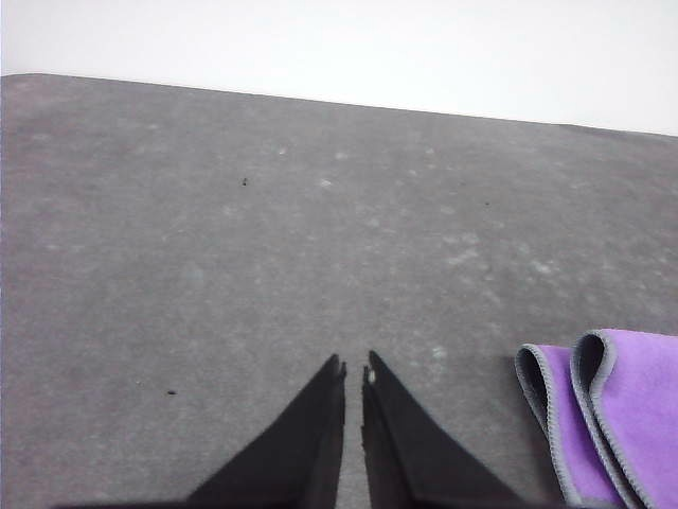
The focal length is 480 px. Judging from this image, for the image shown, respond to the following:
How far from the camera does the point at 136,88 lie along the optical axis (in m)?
0.665

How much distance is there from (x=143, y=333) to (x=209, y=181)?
0.686ft

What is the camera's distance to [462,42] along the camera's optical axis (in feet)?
2.236

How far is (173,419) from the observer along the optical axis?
0.780ft

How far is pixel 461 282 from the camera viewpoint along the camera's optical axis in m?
0.365

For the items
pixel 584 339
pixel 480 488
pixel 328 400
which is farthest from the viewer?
pixel 584 339

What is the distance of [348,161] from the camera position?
540 millimetres

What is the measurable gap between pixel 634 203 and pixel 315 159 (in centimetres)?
35.4

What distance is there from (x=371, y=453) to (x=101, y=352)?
0.220 meters

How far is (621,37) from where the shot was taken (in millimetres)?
687

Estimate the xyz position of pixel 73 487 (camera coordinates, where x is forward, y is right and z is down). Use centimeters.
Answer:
(20.4, -11.8, 9.9)

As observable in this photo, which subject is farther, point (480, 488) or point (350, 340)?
point (350, 340)

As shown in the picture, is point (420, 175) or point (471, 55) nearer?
point (420, 175)

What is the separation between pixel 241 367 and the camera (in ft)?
0.887

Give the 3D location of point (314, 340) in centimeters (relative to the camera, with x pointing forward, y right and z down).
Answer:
(29.5, -2.4, 5.3)

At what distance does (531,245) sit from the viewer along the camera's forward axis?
0.426m

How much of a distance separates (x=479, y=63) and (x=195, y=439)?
64.7 cm

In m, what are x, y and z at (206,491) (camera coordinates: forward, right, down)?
(0.070, -0.021, 0.034)

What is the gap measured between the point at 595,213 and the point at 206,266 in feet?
1.275

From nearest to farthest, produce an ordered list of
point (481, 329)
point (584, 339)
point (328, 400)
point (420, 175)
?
point (328, 400)
point (584, 339)
point (481, 329)
point (420, 175)

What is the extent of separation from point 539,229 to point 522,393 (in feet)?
0.720

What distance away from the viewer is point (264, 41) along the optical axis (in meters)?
0.667
